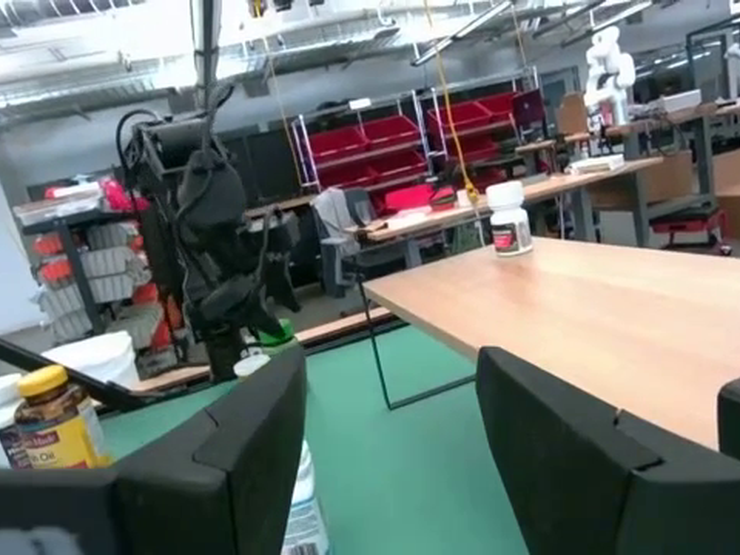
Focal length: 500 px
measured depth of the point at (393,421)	1.7 ft.
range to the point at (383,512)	1.3 ft.
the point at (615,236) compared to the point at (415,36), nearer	The point at (615,236).
